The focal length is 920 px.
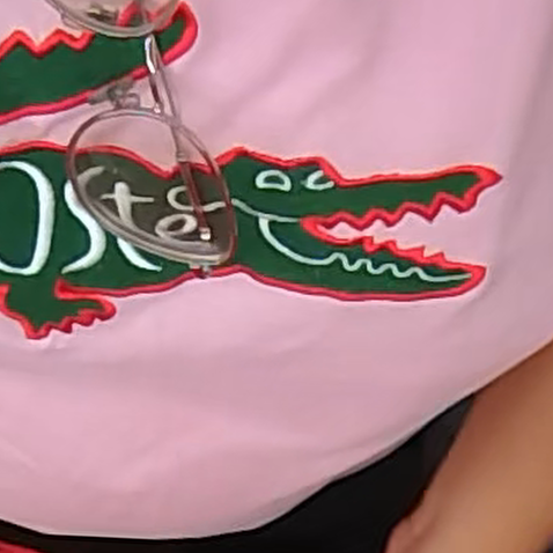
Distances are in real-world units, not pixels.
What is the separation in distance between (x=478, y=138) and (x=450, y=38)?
28 millimetres

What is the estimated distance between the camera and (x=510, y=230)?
255 mm

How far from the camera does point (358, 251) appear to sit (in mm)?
252

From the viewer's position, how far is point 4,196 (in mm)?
244

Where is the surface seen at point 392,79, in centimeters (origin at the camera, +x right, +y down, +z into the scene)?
(2.8, -4.7, 21.9)

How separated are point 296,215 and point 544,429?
0.673 ft

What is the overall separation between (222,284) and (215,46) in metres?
0.08

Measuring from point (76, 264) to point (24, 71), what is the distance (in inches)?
2.45

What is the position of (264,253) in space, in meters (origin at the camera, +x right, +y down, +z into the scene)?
(-0.004, -0.006, 0.257)

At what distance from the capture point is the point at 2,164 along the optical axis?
0.24m

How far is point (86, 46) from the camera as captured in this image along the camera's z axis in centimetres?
22.0

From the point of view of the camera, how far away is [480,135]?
0.755 feet

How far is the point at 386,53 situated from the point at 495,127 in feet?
0.12

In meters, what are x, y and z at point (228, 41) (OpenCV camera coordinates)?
(-0.011, -0.056, 0.215)

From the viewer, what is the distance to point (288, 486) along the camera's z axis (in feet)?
1.25

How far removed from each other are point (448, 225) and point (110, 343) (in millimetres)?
110

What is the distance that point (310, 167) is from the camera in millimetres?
236

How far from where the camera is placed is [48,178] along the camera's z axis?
0.799 feet
